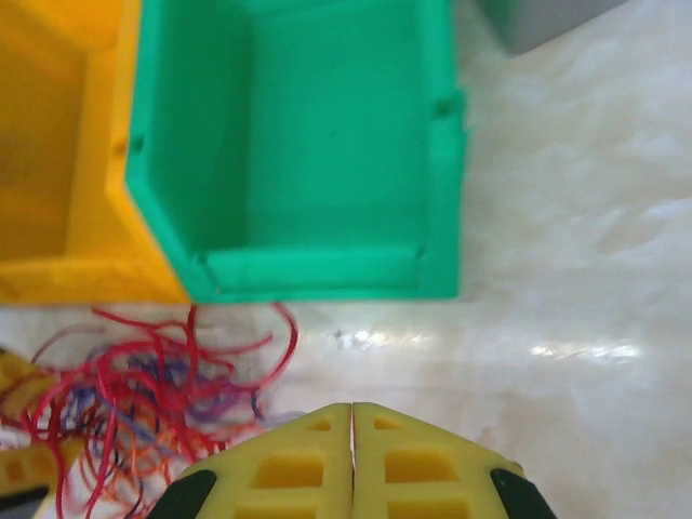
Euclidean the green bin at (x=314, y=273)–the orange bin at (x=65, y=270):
0.126 m
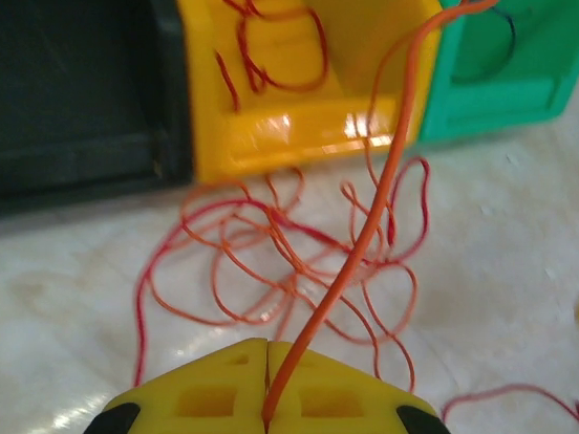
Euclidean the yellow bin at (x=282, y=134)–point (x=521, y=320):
0.178 m
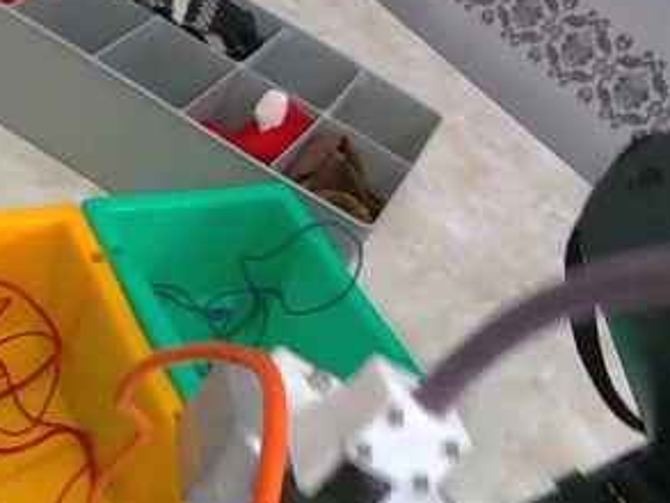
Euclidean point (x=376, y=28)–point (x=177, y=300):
0.454 m
